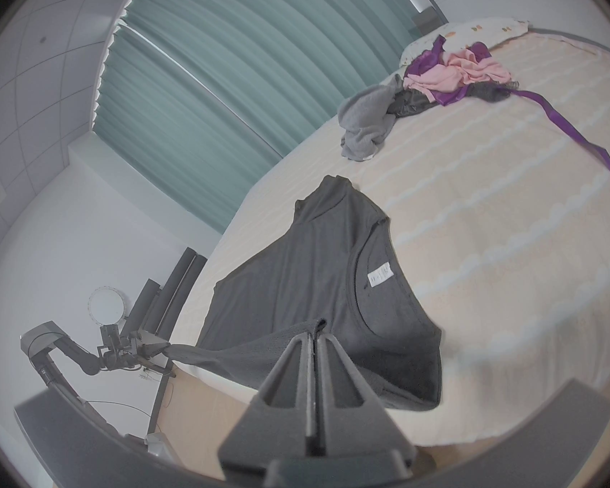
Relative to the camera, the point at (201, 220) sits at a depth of 2.58 m.
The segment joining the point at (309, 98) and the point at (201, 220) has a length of 2.23 m.
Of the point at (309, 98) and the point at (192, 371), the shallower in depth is the point at (192, 371).
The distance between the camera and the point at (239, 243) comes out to 0.75 m.
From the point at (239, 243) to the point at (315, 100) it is 1.34 m.
